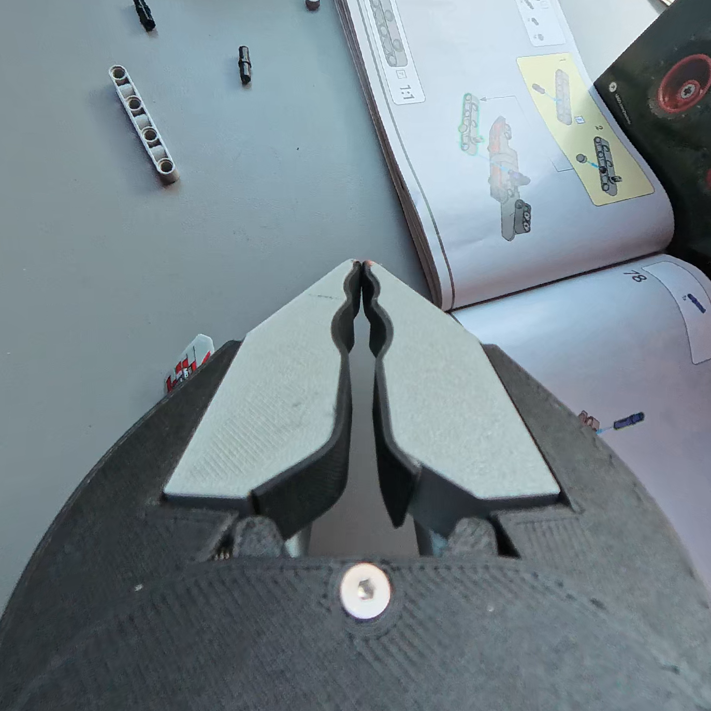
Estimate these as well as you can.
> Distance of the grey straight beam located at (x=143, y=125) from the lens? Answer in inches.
6.8 inches.
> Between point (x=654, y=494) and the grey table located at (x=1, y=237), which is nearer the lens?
The grey table located at (x=1, y=237).
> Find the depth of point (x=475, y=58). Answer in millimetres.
197 millimetres.
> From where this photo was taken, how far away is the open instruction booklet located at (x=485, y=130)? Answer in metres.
0.192 metres.
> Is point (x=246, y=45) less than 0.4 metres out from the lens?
Yes.
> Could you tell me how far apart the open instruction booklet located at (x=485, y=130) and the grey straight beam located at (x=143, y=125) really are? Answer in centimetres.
15.9 centimetres.
